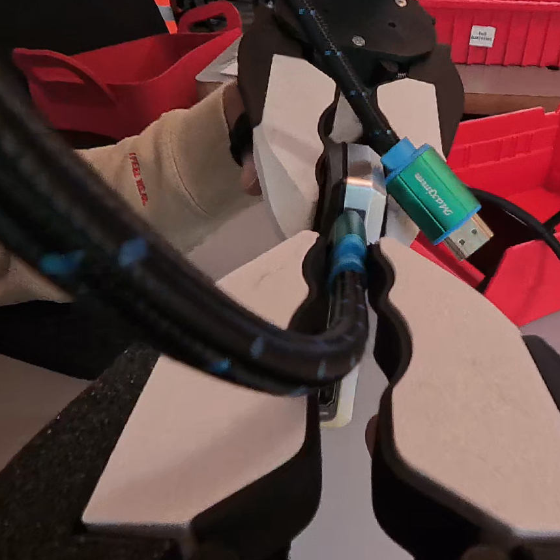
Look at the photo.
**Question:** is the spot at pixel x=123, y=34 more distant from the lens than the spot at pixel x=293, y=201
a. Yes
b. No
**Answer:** a.

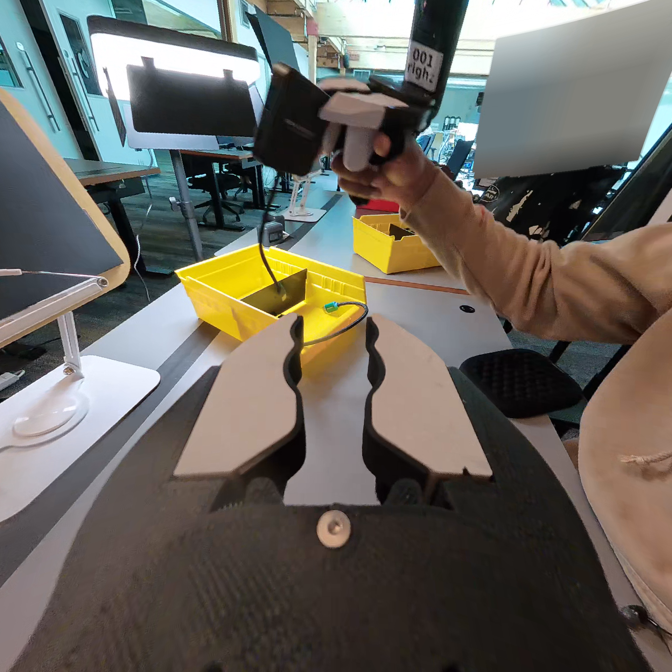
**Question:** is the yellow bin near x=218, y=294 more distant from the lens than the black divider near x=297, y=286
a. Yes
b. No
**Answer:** b.

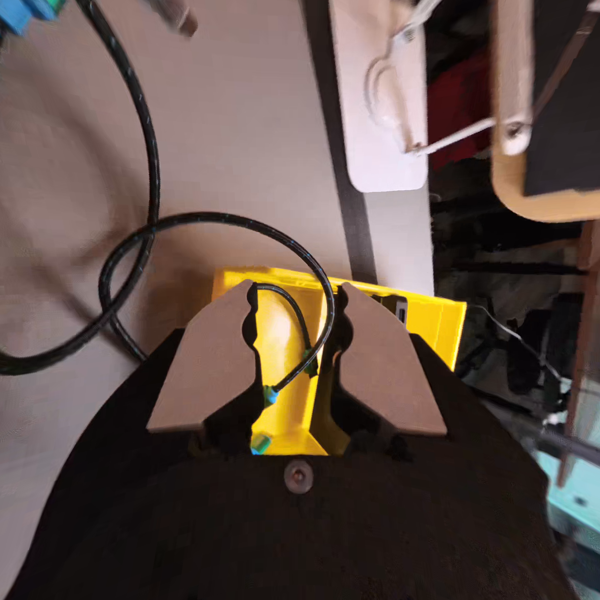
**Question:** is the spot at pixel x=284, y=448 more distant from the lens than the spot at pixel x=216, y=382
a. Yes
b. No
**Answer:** a.

